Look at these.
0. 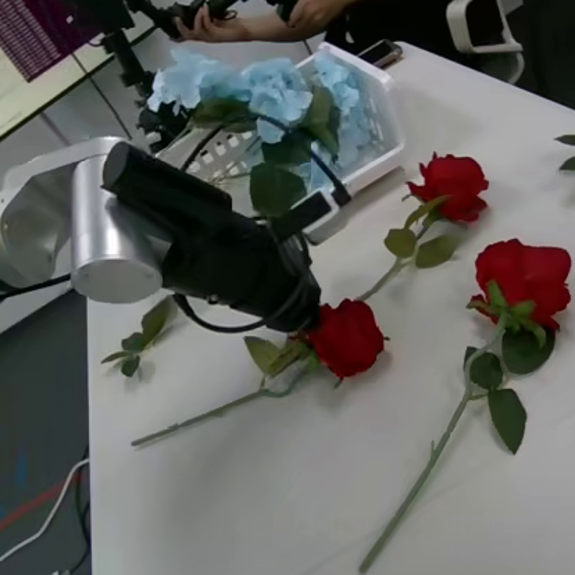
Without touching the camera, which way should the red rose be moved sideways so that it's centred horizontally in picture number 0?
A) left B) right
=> A
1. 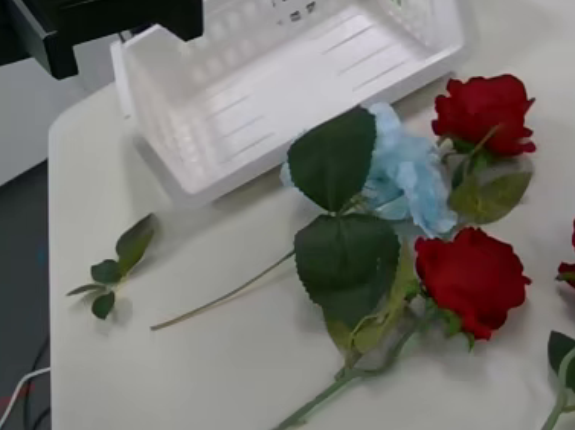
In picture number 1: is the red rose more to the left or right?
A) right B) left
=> A
